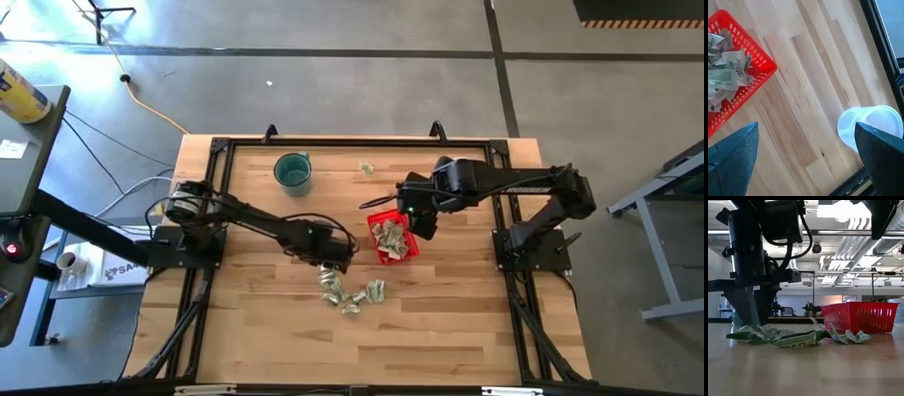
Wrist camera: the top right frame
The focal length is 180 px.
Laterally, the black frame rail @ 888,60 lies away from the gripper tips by 20 cm right.
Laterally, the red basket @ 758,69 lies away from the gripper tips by 7 cm left.
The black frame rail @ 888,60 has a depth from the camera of 40 cm.
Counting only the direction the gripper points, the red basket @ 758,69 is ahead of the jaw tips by 21 cm.
